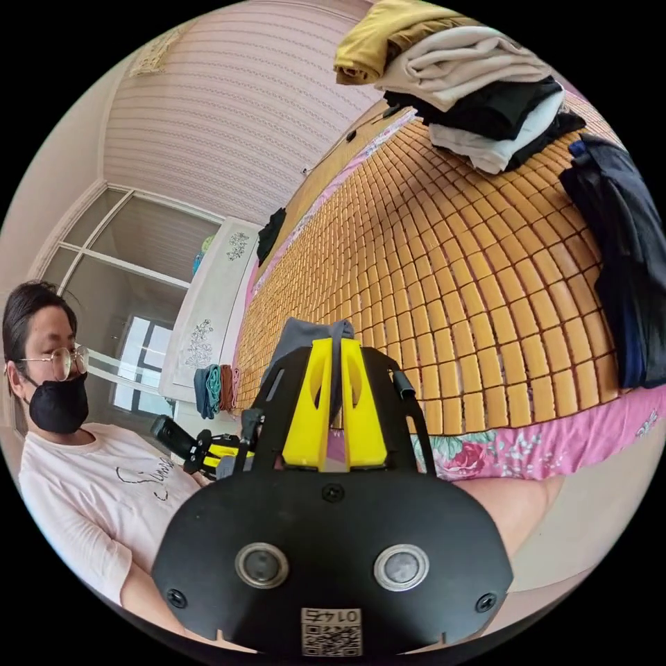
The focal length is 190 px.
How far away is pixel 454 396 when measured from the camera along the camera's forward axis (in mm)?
179

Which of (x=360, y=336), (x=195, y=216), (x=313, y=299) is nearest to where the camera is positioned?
(x=360, y=336)

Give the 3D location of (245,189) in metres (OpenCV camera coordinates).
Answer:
(-0.866, -1.467, 1.429)

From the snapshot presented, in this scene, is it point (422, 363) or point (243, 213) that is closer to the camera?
point (422, 363)

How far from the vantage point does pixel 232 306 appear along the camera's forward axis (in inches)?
57.96

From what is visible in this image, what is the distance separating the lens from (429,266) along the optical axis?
0.24 m

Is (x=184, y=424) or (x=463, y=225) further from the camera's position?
(x=184, y=424)

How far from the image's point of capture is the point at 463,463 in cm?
15.6

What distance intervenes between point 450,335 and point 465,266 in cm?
8.9

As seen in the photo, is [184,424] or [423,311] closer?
[423,311]

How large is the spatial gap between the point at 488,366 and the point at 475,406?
4.2 cm

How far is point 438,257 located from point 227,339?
1519 millimetres

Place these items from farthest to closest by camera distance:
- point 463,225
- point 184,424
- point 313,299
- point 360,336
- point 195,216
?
point 195,216 > point 184,424 > point 313,299 > point 360,336 > point 463,225

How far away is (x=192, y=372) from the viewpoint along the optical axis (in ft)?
3.94

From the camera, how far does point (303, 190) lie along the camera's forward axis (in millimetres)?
1199

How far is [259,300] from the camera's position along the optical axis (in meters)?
1.14

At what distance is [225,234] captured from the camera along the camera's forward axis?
1.60 m

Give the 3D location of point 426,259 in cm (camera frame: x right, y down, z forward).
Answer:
(13.2, -11.7, 24.7)

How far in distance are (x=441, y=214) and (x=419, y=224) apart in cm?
4.2

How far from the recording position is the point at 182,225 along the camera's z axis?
1475mm

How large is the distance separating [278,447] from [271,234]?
5.780 ft

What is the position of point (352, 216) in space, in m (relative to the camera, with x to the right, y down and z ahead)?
(0.049, -0.336, 0.465)
